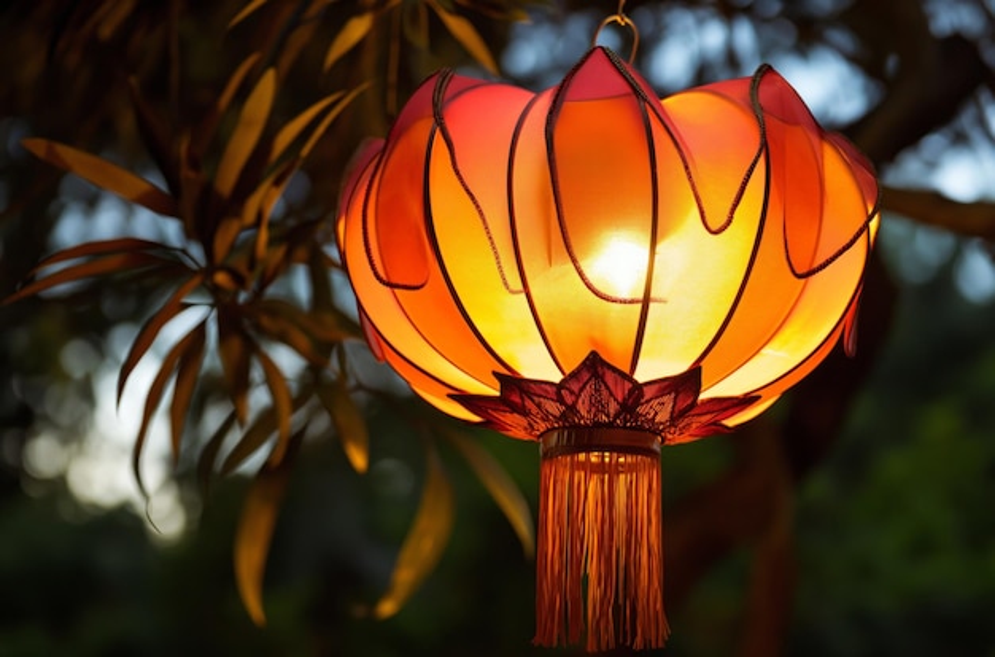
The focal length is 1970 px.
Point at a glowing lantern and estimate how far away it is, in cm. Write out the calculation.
Pixel: (606, 291)
Edges: (553, 640), (634, 72)
Apparent size = √((634 − 553)² + (640 − 72)²) = 574 px
Actual size ≈ 33.8 cm
Depth = focal length × actual size ÷ apparent size = 1970 × 33.8 ÷ 574 = 116.0 cm
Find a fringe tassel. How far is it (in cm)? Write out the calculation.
Pixel: (600, 540)
Edges: (598, 428), (601, 649)
Apparent size = √((601 − 598)² + (649 − 428)²) = 221 px
Actual size ≈ 13.7 cm
Depth = focal length × actual size ÷ apparent size = 1970 × 13.7 ÷ 221 = 122.1 cm
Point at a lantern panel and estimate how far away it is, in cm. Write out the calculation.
Pixel: (483, 228)
Edges: (464, 94), (506, 368)
Apparent size = √((506 − 464)² + (368 − 94)²) = 277 px
Actual size ≈ 16.1 cm
Depth = focal length × actual size ÷ apparent size = 1970 × 16.1 ÷ 277 = 114.5 cm
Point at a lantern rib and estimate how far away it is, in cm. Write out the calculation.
Pixel: (760, 226)
Edges: (700, 363), (757, 77)
Apparent size = √((757 − 700)² + (363 − 77)²) = 292 px
Actual size ≈ 16.9 cm
Depth = focal length × actual size ÷ apparent size = 1970 × 16.9 ÷ 292 = 114.0 cm
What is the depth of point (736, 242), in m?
1.13
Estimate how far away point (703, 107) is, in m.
1.17
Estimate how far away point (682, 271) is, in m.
1.12
